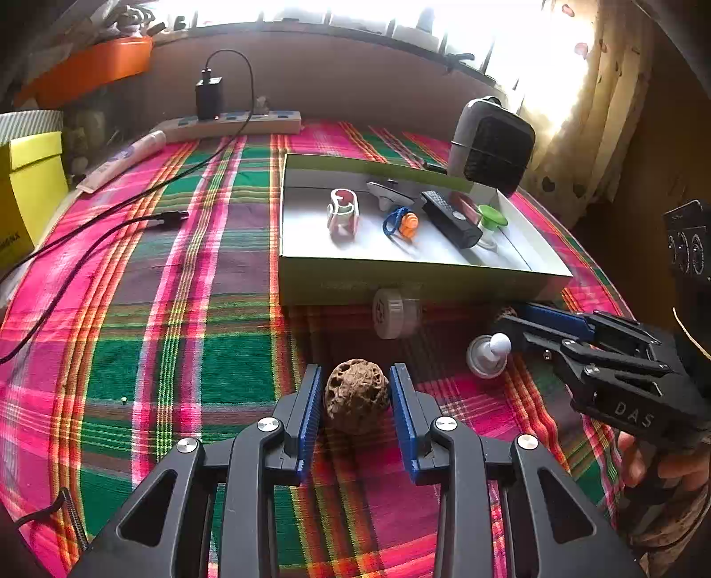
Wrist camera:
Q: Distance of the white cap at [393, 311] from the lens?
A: It's about 0.133 metres away.
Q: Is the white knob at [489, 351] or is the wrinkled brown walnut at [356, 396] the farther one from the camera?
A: The white knob.
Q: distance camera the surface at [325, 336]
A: Roughly 0.145 metres.
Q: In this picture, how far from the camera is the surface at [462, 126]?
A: 0.277 metres or so.
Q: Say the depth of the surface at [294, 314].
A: I'd estimate 0.149 metres.
